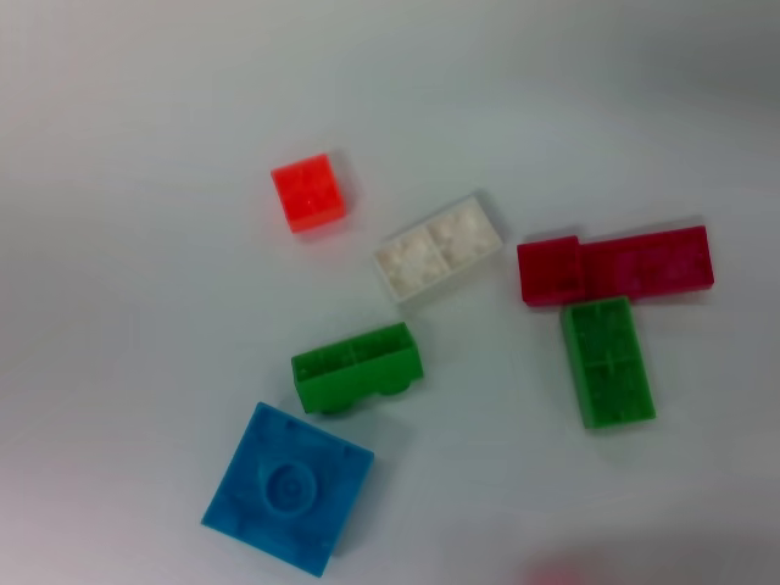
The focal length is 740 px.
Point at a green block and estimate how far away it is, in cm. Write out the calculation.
Position in the image: (602, 344)
Edge pixels: (594, 303), (620, 423)
Size in pixels = sqrt((620 - 594)^2 + (423 - 303)^2) = 123 px
Real size: about 3.2 cm
Distance = focal length * real size / size in pixels = 740 * 3.2 / 123 = 19.3 cm
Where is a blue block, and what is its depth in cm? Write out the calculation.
Position in the image: (288, 490)
Edge pixels: (261, 549), (316, 428)
Size in pixels = sqrt((316 - 261)^2 + (549 - 428)^2) = 133 px
Real size: about 3.1 cm
Distance = focal length * real size / size in pixels = 740 * 3.1 / 133 = 17.2 cm
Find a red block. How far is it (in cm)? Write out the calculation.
Position in the image: (307, 185)
Edge pixels: (298, 162), (320, 224)
Size in pixels = sqrt((320 - 298)^2 + (224 - 162)^2) = 66 px
Real size: about 1.8 cm
Distance = focal length * real size / size in pixels = 740 * 1.8 / 66 = 20.2 cm
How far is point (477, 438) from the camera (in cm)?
19.8
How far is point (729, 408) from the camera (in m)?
0.200
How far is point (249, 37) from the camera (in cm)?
22.1
